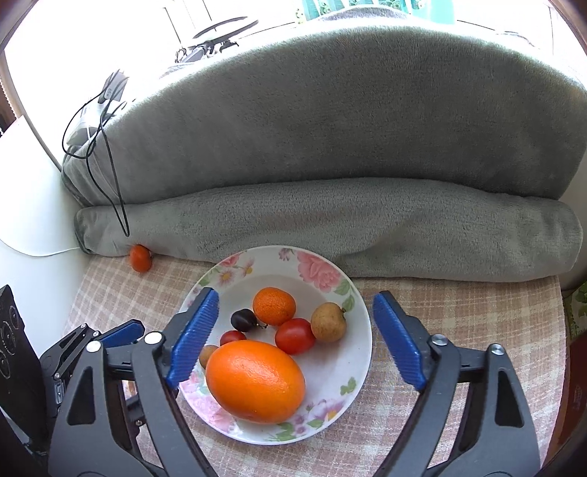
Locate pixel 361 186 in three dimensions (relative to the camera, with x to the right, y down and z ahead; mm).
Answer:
(55, -41, 176)

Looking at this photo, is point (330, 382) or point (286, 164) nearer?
point (330, 382)

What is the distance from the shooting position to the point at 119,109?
0.222m

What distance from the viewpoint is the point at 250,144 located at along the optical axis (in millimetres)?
183

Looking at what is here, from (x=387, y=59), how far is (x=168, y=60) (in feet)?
1.685

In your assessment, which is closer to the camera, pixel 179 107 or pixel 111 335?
pixel 111 335

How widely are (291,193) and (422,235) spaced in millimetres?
117

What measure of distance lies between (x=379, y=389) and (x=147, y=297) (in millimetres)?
306

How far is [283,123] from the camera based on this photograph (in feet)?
0.527

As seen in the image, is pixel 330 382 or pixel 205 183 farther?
pixel 205 183

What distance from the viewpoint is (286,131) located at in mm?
165

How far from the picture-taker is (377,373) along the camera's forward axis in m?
0.157

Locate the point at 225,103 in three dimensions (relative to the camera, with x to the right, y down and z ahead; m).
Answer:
(-0.054, -0.107, 0.153)

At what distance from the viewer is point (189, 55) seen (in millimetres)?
348

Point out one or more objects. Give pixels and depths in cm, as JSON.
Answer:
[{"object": "fruit plate", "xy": [362, 324], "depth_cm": 15.7}, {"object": "blanket", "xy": [330, 219], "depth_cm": 19.3}, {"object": "tangerine", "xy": [274, 306], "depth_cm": 17.8}]

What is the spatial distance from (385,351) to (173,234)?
0.845 ft

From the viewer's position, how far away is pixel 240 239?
23.5cm

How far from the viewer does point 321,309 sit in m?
0.162
